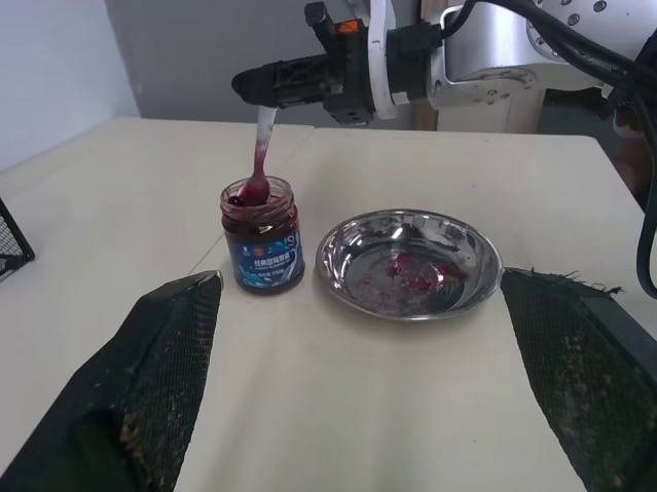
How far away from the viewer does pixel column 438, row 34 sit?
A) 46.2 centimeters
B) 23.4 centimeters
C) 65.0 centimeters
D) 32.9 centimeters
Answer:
B
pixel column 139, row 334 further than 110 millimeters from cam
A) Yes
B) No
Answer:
B
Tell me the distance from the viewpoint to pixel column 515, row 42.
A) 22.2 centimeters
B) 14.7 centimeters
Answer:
A
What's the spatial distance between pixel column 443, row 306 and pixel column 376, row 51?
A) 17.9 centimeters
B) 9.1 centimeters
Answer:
A
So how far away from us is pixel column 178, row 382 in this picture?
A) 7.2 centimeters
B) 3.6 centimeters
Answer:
A
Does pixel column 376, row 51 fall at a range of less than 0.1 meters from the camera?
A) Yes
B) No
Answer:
B
